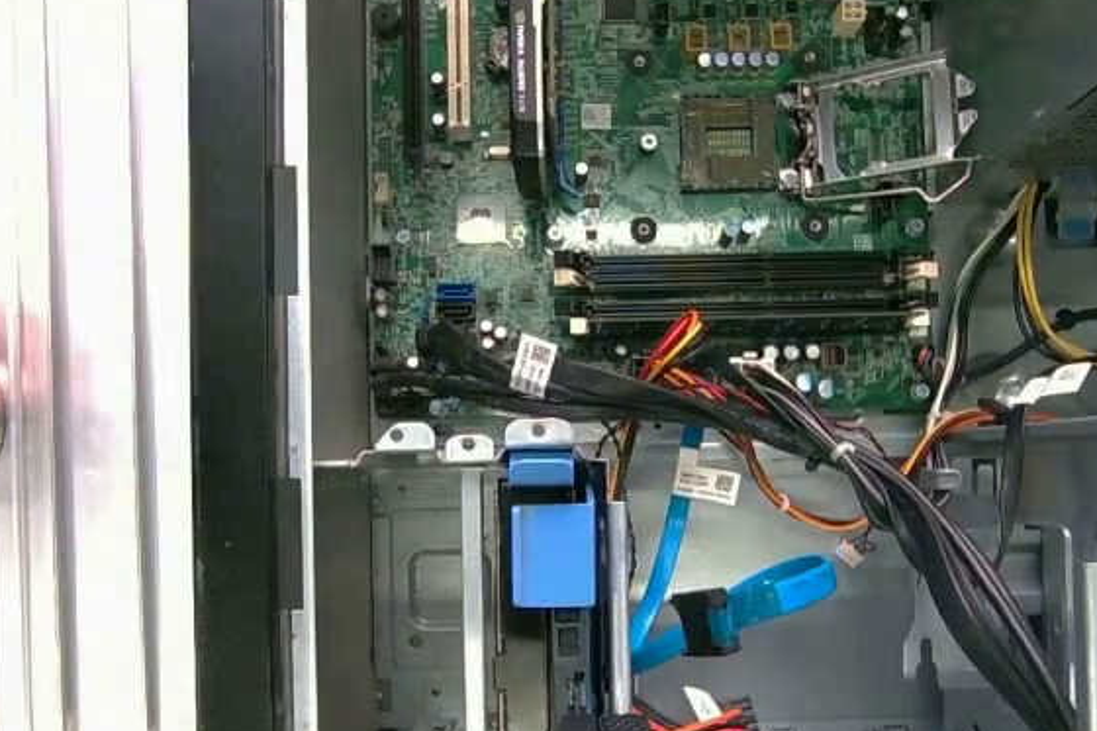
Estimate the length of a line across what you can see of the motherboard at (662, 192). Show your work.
True size ≈ 23.8 cm
Endpoints: (371, 192), (929, 192)
Size in pixels = 929 − 371 = 558 px
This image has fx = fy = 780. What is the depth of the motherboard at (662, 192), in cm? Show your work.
Depth = focal length × true size ÷ size in pixels = 780 × 23.8 ÷ 558 = 33.3 cm
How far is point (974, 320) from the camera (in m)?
0.34
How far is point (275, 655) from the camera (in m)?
0.18
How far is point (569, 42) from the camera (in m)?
0.34
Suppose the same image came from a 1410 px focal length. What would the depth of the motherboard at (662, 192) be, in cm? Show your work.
Depth = focal length × true size ÷ size in pixels = 1410 × 23.8 ÷ 558 = 60.1 cm
